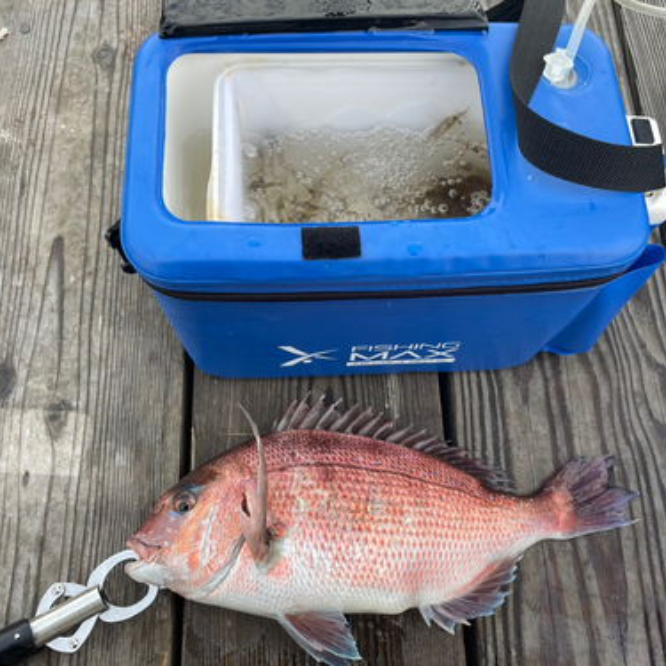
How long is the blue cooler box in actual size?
Around 36.0 cm long.
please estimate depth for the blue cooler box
Roughly 47.8 cm from the viewpoint.
